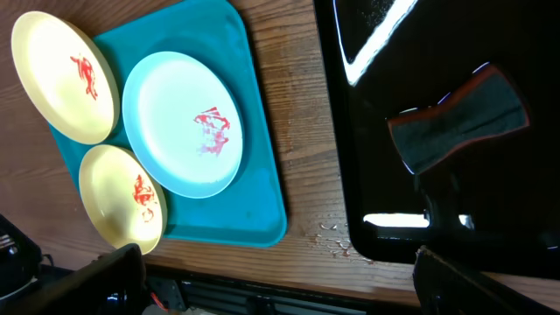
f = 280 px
Would nudging the camera rightward bring the tray @ (195, 29) closer to the middle of the view? No.
After exchanging the two side halves of this picture, would the right half contain the part of the tray @ (195, 29)? Yes.
